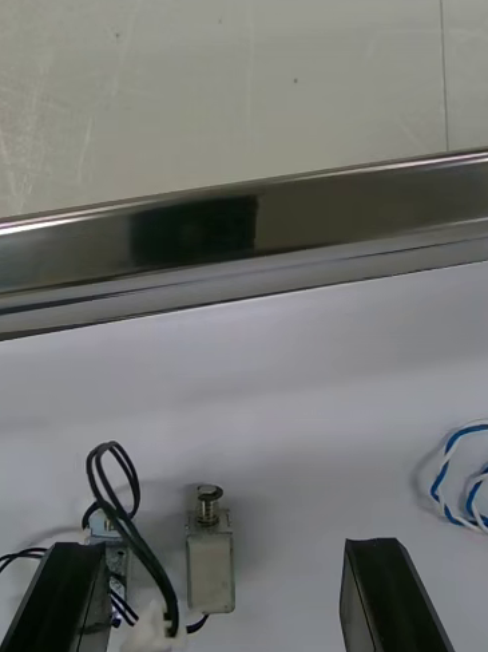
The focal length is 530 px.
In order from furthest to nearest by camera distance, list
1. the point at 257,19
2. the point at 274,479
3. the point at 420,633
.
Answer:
the point at 274,479
the point at 257,19
the point at 420,633

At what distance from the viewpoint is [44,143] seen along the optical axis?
0.11m

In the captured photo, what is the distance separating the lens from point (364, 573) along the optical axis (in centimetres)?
9.3

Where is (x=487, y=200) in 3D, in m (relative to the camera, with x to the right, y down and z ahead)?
(0.040, -0.020, 0.086)

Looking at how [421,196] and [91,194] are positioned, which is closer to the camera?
[421,196]

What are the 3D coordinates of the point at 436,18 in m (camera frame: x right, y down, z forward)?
(0.040, -0.064, 0.107)

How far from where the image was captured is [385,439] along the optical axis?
0.13m

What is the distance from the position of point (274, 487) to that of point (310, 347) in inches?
1.42

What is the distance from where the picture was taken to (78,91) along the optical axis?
0.10m

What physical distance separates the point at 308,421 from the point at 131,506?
0.05 m

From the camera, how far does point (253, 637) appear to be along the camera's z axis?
0.14m

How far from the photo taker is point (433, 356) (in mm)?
124

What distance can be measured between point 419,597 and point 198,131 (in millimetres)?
95

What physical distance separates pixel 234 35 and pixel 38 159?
1.88 inches

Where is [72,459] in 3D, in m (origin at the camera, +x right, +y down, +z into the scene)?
(-0.040, 0.031, 0.121)

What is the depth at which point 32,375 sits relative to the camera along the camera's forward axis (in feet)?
0.38

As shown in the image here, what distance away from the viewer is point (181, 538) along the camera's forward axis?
0.423 ft

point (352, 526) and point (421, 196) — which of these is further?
point (352, 526)

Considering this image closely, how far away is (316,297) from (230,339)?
21 millimetres

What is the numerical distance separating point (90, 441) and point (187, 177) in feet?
0.21

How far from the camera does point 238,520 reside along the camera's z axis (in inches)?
5.09

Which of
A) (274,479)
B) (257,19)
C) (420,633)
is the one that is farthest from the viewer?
(274,479)

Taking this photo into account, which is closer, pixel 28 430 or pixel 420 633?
pixel 420 633
